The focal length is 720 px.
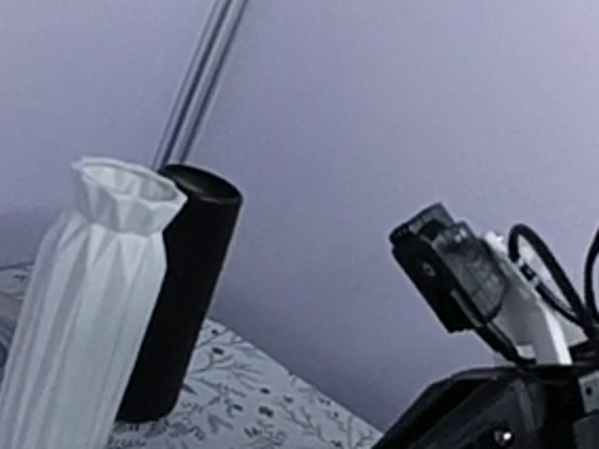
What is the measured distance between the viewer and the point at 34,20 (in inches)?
24.67

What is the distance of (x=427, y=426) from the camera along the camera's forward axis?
303 mm

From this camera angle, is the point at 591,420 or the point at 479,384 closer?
the point at 591,420

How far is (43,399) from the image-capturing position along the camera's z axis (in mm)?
411

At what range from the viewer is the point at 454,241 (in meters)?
0.292

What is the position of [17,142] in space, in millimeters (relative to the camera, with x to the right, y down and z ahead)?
(-281, -86, 682)

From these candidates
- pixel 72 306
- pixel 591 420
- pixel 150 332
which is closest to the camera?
pixel 591 420

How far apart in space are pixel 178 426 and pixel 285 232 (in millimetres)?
304

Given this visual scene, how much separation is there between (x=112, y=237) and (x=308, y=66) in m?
0.484

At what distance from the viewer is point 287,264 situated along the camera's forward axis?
0.851 meters

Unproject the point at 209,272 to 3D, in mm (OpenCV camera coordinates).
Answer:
(-71, 38, 567)

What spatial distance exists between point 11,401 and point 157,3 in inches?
19.28

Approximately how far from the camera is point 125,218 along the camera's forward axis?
390 millimetres

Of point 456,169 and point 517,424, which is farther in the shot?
point 456,169

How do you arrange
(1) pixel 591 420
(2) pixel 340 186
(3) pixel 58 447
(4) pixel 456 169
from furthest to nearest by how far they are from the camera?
(2) pixel 340 186
(4) pixel 456 169
(3) pixel 58 447
(1) pixel 591 420

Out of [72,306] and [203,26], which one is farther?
[203,26]

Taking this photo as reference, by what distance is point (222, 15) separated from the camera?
848mm

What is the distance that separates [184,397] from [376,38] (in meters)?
0.436

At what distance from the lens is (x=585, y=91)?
0.684m

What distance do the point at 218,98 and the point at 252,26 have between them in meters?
0.099

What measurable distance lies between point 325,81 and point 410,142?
12.4 centimetres

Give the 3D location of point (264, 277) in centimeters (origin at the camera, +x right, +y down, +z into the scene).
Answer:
(-4.2, 6.4, 86.8)

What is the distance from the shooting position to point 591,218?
2.260 ft
